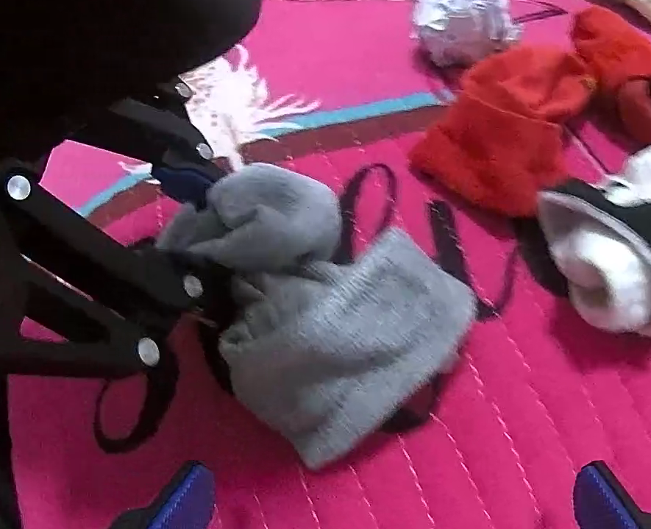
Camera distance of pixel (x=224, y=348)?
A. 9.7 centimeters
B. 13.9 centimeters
B.

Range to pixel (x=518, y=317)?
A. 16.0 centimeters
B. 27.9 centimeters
A.

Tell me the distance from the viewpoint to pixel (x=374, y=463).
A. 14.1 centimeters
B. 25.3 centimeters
A.

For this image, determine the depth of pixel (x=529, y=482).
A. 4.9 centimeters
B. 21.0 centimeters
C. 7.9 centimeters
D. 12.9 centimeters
D.

